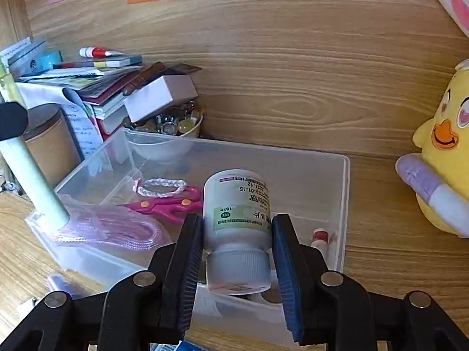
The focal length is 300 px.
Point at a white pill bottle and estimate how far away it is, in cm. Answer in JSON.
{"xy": [238, 221], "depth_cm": 10.9}
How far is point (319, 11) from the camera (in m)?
0.30
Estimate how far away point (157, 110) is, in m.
0.36
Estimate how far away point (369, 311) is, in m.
0.06
